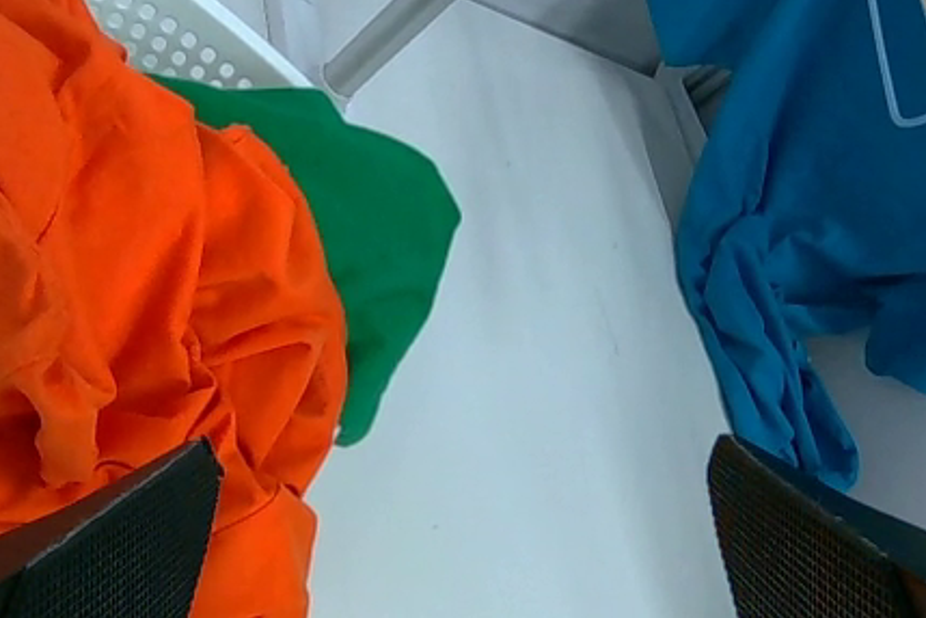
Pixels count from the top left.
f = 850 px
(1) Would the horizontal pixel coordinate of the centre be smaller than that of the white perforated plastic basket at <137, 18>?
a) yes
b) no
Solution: b
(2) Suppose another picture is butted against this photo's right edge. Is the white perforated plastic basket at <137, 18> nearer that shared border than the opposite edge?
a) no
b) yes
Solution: a
